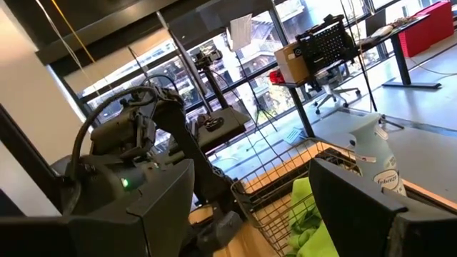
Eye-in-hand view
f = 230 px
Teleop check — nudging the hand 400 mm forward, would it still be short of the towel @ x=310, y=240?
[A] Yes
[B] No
B
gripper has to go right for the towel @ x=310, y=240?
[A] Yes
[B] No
A
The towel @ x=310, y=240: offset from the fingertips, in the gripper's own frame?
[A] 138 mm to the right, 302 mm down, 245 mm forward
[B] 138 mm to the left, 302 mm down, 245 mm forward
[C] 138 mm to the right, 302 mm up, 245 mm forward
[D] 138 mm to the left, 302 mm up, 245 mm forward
A
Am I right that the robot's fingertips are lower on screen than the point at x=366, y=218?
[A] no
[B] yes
A
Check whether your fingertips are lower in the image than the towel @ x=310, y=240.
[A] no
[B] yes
A
